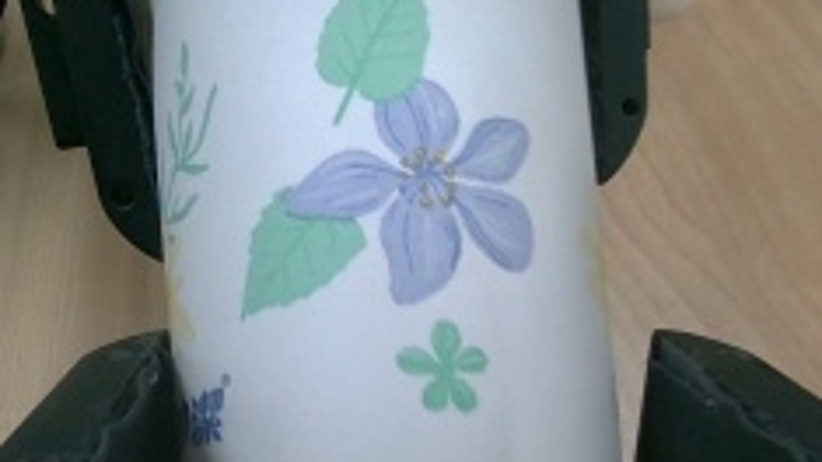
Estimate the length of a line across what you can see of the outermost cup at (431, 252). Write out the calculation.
True span ≈ 4.5 cm
Opposite edges: (171, 276), (599, 238)
Span in pixels = sqrt((599 - 171)^2 + (276 - 238)^2) = 430 px
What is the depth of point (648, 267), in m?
0.228
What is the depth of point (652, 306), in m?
0.220
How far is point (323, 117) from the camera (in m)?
0.073
